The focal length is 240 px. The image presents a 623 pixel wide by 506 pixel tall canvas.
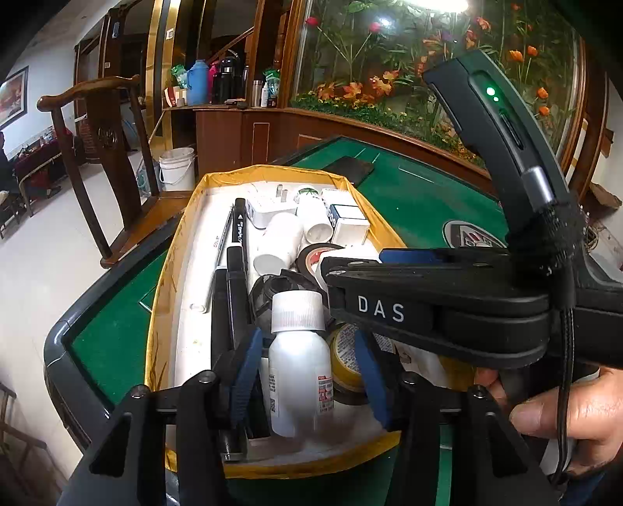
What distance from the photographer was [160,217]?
67.2 centimetres

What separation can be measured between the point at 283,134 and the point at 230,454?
5.025ft

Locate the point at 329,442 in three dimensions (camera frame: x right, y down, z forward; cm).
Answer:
(1.3, 10.2, 11.3)

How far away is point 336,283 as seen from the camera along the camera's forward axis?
0.300 feet

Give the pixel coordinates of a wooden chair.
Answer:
(105, 156)

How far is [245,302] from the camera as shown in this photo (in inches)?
5.90

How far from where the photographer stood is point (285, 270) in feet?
0.581

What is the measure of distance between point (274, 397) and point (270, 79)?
1634mm

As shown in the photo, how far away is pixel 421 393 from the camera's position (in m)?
0.068

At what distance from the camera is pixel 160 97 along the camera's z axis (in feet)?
4.210

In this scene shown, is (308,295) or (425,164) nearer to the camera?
(308,295)

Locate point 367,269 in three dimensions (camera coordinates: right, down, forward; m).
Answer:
(0.026, 0.000, 0.102)

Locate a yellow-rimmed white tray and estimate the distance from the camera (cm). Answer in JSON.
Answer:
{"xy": [177, 249], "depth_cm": 16.6}

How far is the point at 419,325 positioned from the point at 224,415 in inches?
2.60

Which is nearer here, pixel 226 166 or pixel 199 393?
pixel 199 393

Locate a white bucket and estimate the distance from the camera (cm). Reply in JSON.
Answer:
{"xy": [177, 169], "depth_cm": 149.9}

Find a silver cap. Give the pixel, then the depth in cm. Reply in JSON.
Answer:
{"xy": [297, 312], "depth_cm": 12.1}

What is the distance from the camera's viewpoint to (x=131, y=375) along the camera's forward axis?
0.401ft

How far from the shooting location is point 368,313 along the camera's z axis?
3.05 inches

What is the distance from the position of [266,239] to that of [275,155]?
4.706 ft
